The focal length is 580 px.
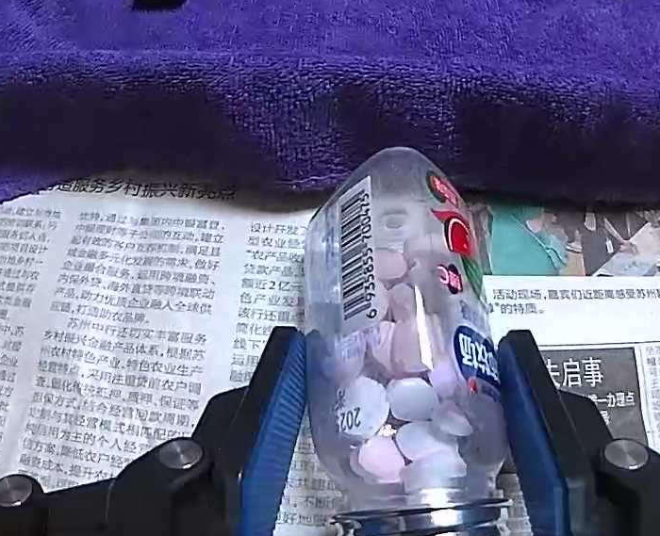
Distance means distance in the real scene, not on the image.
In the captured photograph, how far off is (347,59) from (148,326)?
0.256 ft

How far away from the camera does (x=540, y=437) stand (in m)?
0.081

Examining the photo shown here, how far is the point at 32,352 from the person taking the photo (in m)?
0.130

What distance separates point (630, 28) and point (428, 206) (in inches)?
5.80

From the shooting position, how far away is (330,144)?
135mm

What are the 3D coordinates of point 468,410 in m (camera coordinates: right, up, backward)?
(0.022, -0.024, -0.092)

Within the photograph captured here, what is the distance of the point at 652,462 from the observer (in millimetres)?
70

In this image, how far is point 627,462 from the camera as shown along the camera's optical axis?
71mm

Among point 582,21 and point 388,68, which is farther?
point 582,21

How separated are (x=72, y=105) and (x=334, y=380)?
96 millimetres

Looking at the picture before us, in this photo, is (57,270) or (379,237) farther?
(57,270)

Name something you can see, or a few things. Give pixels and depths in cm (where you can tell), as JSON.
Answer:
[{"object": "clear plastic candy bottle", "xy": [402, 354]}, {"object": "purple towel", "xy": [411, 34], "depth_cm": 17.9}]

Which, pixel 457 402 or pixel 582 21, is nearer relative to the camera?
pixel 457 402

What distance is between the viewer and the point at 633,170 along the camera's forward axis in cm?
13.6

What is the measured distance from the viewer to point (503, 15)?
0.608ft

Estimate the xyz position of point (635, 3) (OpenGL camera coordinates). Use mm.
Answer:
(123, 106, -194)

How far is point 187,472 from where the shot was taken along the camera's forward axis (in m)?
0.076

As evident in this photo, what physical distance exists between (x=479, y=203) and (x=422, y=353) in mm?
69
